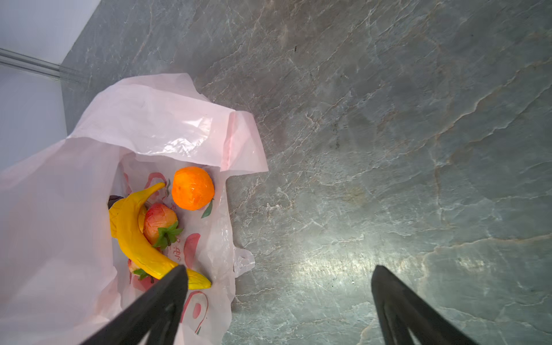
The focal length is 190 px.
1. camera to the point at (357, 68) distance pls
7.6 inches
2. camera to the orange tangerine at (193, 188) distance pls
10.4 inches
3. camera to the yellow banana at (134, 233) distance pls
11.1 inches
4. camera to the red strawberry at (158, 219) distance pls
11.8 inches
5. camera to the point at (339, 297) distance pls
8.0 inches
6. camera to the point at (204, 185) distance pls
10.7 inches
